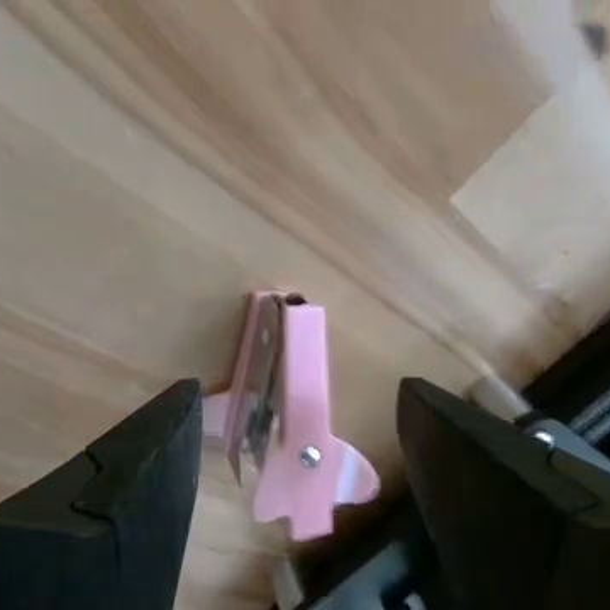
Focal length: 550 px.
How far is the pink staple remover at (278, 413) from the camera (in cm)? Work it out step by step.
Actual size ≈ 5.6 cm
Endpoints: (247, 318), (318, 535)
Size in pixels = √((318 - 247)² + (535 - 318)²) = 228 px
Depth = focal length × actual size / size in pixels = 550 × 5.6 / 228 = 13.5 cm
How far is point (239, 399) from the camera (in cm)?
15.1
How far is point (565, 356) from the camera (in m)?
0.198
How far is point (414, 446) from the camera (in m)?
0.096
